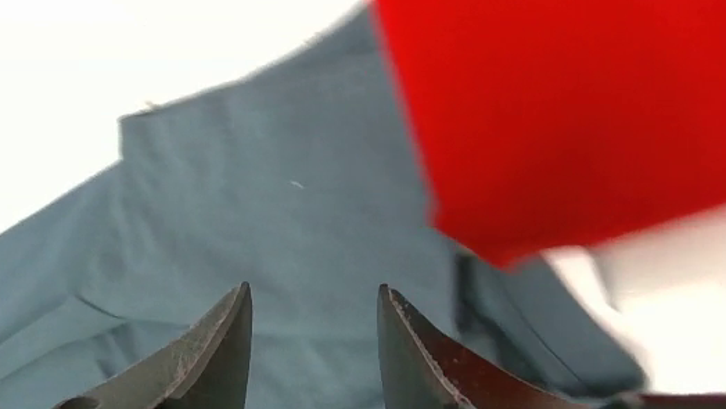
**Question:** How far ahead of the fingertips is the blue-grey cloth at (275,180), measured along the gripper's pointing direction (cm)?
**Answer:** 11.3

**Question:** Looking at the image, how far left or right of the fingertips is the blue-grey cloth (cm)? Positive means right.
**Answer:** -2.0

